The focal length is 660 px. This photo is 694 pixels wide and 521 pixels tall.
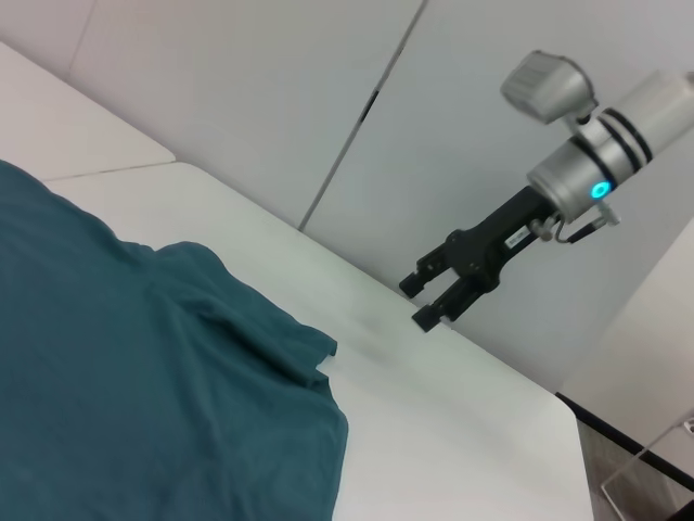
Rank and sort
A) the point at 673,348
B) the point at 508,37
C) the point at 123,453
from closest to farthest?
the point at 123,453
the point at 508,37
the point at 673,348

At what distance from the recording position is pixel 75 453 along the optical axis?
0.352 m

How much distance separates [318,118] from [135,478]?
0.543 metres

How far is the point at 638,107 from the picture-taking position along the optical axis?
0.502 meters

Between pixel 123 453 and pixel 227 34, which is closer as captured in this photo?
pixel 123 453

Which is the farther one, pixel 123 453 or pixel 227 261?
pixel 227 261

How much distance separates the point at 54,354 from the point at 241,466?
5.28 inches

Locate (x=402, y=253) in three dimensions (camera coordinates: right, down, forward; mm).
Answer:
(78, -13, 818)

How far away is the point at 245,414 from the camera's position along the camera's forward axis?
453mm

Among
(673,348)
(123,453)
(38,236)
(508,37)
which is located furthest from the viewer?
(673,348)

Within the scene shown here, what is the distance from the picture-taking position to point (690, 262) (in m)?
2.248

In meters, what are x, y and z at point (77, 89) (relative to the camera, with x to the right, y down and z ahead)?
(-0.349, -0.233, 0.889)

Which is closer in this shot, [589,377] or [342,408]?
[342,408]

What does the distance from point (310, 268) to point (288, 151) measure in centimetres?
16.8

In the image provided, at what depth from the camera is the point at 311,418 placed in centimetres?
48.2

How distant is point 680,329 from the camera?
2306mm

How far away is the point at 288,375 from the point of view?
0.517m

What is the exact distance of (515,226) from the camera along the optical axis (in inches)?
21.04

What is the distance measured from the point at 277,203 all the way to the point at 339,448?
1.443 feet

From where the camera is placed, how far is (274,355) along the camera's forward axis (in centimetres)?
51.8

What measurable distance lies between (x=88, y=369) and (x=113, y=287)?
0.108m

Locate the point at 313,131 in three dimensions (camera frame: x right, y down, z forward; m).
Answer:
(-0.032, -0.163, 0.813)

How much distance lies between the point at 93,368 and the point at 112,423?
4.8cm
